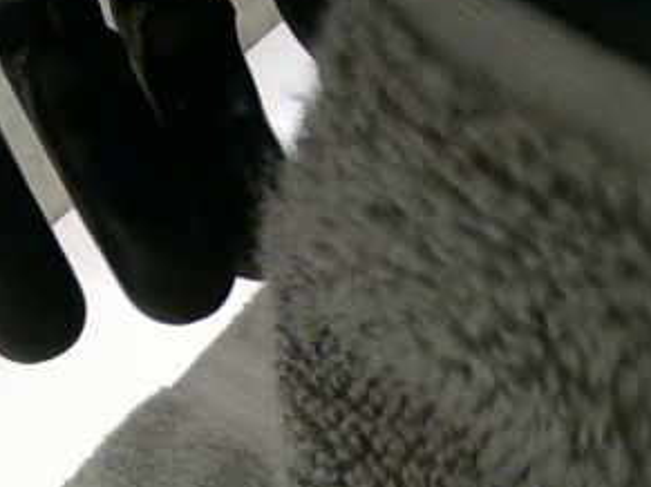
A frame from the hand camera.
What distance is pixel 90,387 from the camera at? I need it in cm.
The depth is 43.3 centimetres.
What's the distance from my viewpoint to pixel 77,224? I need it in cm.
Roughly 66.5 centimetres from the viewpoint.
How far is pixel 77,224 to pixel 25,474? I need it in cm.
29.6 centimetres or so.
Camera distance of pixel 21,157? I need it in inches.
Its depth is about 26.8 inches.
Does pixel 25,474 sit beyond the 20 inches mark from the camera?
No
